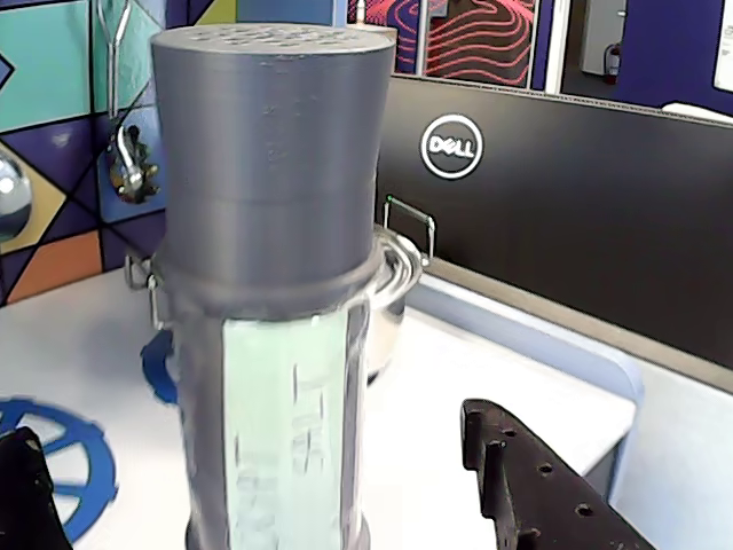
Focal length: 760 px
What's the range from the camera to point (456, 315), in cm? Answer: approximately 32.8 cm
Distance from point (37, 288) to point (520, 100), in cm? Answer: approximately 37.8 cm
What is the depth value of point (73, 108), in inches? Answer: approximately 12.1 in
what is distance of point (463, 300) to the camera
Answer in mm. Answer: approximately 323 mm
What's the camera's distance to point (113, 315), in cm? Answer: approximately 31.3 cm
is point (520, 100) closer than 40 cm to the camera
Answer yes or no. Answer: no
